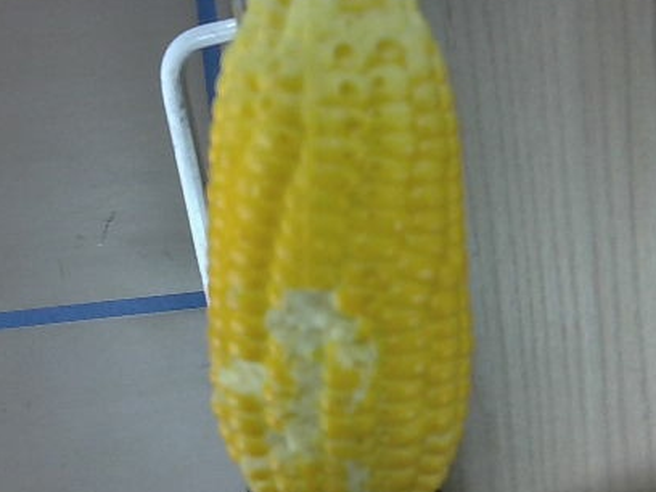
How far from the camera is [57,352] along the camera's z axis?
1.416 feet

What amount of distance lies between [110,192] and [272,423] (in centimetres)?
32.1

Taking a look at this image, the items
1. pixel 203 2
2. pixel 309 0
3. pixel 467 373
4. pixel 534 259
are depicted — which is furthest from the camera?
pixel 203 2

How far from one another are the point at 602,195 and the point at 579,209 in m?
0.010

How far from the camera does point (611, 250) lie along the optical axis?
0.318 meters

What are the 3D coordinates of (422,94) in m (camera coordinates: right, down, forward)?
(0.014, -0.022, 0.110)

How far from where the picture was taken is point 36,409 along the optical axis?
439 millimetres

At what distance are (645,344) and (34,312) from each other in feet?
1.053

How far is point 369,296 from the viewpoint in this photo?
0.113m

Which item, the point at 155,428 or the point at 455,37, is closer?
the point at 455,37

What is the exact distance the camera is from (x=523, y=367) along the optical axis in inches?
13.08

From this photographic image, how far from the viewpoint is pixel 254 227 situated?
0.370ft

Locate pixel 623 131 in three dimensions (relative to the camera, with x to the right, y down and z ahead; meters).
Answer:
(0.118, -0.046, 0.306)

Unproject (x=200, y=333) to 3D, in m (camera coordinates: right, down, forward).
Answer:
(-0.076, 0.052, 0.438)

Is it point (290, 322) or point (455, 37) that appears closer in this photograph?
point (290, 322)

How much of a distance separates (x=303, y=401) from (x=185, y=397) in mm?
346

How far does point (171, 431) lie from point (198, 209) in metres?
0.224

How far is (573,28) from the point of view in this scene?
0.294m

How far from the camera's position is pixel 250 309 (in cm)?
11.6

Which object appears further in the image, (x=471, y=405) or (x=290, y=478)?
(x=471, y=405)

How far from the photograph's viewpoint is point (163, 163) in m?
0.412

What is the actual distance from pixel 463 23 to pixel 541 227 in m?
0.089

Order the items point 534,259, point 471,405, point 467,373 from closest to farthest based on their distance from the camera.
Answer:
point 467,373
point 534,259
point 471,405
